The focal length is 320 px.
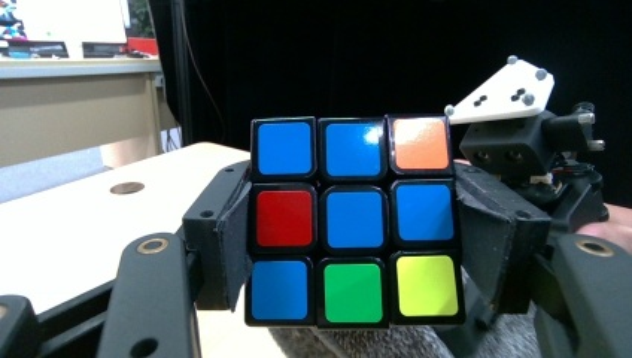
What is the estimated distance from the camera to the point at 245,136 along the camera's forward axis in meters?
1.503

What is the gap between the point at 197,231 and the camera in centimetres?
7.3

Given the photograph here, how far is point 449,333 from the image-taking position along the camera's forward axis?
0.142 m

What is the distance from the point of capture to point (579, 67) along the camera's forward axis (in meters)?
0.846

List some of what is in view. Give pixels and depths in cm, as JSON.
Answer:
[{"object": "cube", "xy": [354, 223], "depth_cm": 9.3}]

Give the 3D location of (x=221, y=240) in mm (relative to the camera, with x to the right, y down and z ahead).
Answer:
(-21, 14, 73)

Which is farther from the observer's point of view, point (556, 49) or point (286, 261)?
point (556, 49)

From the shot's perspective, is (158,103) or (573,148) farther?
(158,103)

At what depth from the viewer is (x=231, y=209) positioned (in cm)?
8.0

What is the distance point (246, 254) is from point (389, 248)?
0.040m

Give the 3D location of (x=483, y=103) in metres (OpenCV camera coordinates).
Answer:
(0.099, -0.043, 0.187)

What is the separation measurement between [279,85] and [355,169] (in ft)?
4.303

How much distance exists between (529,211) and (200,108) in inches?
62.23

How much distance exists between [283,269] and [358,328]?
2.6 centimetres

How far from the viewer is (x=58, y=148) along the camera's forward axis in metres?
1.416

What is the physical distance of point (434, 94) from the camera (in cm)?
107.9

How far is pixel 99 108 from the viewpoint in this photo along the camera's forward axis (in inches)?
60.01

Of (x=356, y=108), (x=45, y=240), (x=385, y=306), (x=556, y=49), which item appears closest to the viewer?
(x=385, y=306)
